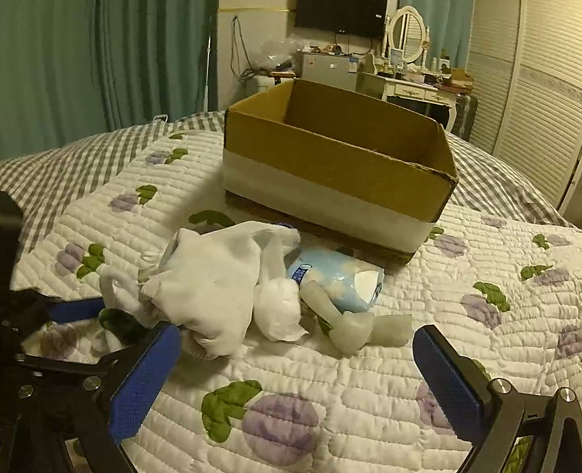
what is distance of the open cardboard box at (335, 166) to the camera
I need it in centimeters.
22.3 cm
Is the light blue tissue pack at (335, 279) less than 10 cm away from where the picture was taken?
No
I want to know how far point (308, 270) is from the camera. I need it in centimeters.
21.8 cm
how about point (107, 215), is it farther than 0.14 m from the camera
Yes
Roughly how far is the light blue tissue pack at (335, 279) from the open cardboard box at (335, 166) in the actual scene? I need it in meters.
0.092 m
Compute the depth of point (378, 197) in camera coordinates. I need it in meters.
0.229 m
